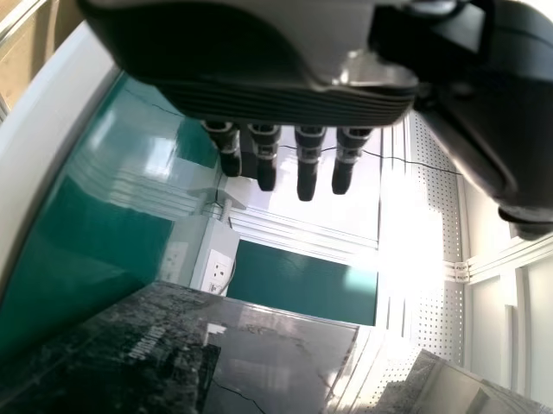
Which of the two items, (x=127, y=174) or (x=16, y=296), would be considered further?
(x=127, y=174)

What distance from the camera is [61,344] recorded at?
4.90 inches

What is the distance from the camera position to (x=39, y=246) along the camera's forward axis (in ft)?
0.380

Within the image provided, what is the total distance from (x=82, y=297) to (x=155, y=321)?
4.5 centimetres

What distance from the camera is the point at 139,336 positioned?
0.157 m

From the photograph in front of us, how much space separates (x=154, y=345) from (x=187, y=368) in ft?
0.088

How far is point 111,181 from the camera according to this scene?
0.567 feet

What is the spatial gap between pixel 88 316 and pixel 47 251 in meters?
0.072

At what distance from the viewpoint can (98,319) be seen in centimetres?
16.3

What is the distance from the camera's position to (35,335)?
0.390 feet

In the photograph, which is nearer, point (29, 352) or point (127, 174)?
point (29, 352)

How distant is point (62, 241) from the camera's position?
13.5cm

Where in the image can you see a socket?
(218,272)

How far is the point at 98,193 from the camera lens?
16.1 centimetres

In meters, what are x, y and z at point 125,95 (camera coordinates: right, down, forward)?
(-0.082, -0.053, 0.158)

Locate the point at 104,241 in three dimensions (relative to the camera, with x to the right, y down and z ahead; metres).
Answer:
(-0.107, 0.026, 0.183)

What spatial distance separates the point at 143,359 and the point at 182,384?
2.6 cm
